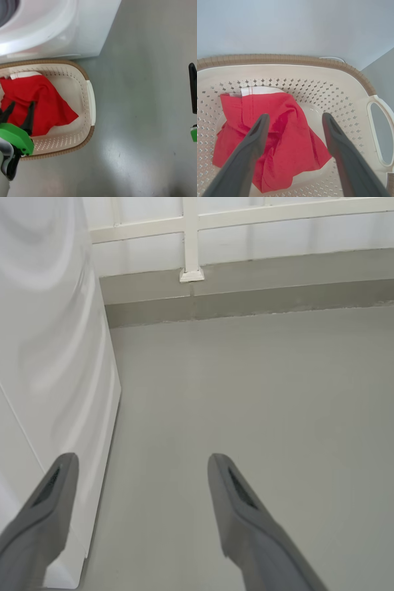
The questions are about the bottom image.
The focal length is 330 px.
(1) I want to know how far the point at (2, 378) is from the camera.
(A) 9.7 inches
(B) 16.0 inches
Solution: A
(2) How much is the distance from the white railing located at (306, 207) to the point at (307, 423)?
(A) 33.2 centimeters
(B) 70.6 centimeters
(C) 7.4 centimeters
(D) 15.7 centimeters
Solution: B
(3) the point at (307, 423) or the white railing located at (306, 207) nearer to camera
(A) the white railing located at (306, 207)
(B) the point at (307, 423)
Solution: B
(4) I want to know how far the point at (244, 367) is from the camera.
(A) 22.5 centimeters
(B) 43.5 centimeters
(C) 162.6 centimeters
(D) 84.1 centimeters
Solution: D
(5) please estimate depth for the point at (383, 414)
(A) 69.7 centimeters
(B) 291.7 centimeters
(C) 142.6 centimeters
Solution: A
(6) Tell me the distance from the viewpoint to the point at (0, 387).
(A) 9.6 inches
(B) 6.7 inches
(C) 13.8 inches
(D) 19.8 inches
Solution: A
